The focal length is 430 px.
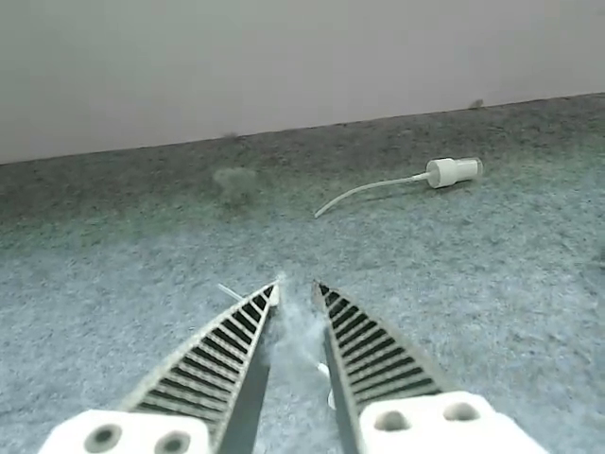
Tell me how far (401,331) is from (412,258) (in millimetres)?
63

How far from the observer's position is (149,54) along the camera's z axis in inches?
15.92

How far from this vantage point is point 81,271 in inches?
12.27

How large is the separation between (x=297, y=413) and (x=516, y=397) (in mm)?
109

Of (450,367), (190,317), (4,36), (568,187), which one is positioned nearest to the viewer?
(450,367)

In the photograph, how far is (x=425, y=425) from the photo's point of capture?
0.237 ft

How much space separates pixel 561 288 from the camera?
0.263 metres

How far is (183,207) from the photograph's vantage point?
0.364 m

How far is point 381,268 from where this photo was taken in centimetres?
28.9

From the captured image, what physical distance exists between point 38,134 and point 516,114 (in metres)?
0.496

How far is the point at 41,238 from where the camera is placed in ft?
1.136

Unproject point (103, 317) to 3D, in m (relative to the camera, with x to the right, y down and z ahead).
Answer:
(-0.128, 0.058, 0.276)

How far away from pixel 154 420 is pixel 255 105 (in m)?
0.404

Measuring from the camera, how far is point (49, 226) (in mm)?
359

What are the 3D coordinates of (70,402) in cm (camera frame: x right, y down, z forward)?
(-12.5, 9.4, 23.0)

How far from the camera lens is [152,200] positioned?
376mm

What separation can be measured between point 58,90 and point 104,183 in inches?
4.17

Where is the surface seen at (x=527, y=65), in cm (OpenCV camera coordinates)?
(23.5, -16.8, 44.6)

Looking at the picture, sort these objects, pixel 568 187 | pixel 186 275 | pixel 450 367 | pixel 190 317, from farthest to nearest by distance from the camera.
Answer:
pixel 568 187
pixel 186 275
pixel 190 317
pixel 450 367

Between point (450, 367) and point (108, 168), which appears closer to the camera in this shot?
point (450, 367)

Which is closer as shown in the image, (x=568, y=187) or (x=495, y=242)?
(x=495, y=242)

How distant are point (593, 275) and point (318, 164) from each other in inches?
9.18

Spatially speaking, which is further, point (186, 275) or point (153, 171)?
point (153, 171)
